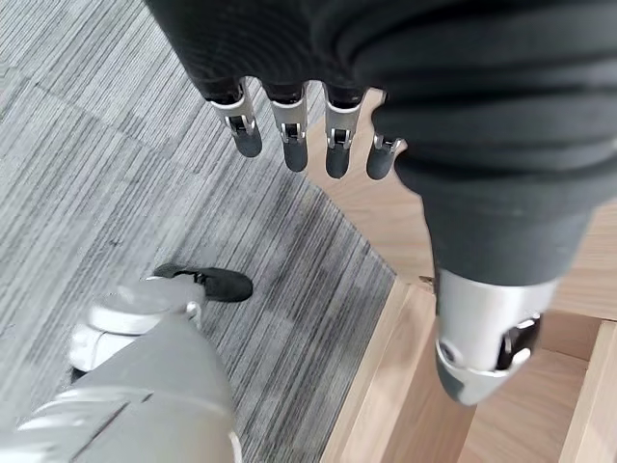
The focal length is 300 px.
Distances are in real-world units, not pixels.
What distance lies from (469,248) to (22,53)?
0.752 metres

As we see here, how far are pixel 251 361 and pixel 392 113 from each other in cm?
65.2

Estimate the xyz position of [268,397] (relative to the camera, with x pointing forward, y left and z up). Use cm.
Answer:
(65.2, 10.1, -32.8)

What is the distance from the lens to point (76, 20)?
52.3 centimetres

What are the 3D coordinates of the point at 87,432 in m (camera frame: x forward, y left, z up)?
(0.136, 0.104, -0.085)

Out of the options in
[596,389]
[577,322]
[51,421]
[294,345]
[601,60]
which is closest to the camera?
[601,60]

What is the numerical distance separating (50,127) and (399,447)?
95.5cm

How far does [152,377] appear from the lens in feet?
0.631

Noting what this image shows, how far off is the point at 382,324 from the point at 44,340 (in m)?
0.661

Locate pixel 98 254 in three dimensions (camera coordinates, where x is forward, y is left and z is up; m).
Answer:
(0.533, 0.383, -0.013)

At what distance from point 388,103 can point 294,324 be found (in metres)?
0.643

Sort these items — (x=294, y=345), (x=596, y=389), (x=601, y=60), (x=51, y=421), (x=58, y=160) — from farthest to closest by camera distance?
(x=294, y=345)
(x=58, y=160)
(x=596, y=389)
(x=51, y=421)
(x=601, y=60)

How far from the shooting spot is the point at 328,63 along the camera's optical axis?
7.1 cm

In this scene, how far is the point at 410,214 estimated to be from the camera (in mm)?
498

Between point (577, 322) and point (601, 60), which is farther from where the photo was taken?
point (577, 322)

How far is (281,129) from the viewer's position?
16.9cm

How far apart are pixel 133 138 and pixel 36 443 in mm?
554

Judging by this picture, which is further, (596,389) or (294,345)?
(294,345)

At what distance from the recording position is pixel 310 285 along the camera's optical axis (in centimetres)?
68.5

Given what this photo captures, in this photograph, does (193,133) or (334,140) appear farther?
(193,133)

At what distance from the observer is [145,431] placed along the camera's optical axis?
14.5 centimetres

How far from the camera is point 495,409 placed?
2.437ft

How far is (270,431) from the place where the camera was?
65.5 cm
